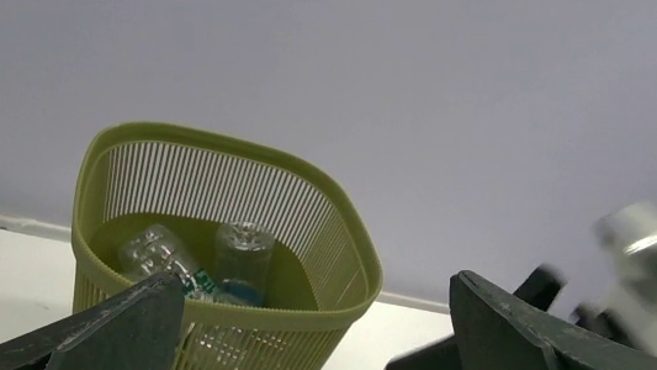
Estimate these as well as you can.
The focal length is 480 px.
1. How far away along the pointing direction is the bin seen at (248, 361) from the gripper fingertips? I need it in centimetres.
The fingertips would come level with the bin seen at (248, 361) after a forward move of 6.6 centimetres.
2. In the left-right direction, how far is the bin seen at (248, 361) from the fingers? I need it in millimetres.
The horizontal offset in the image from the tool tip to the bin seen at (248, 361) is 58 millimetres to the left.
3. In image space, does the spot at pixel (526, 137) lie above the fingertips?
Yes.
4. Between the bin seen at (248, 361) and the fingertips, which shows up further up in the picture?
In the picture, the fingertips appear further up.
